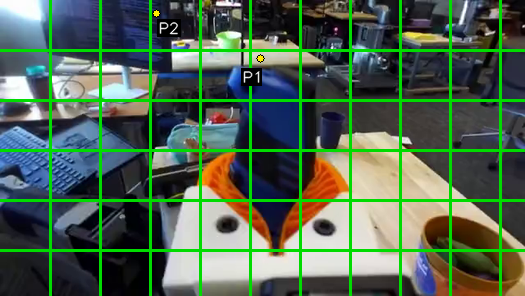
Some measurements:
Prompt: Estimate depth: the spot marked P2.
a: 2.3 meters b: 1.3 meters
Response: b: 1.3 meters

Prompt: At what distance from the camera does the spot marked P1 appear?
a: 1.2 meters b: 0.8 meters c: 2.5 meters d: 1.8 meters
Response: c: 2.5 meters

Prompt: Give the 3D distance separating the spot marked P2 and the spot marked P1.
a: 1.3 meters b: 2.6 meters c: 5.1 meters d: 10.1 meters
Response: a: 1.3 meters

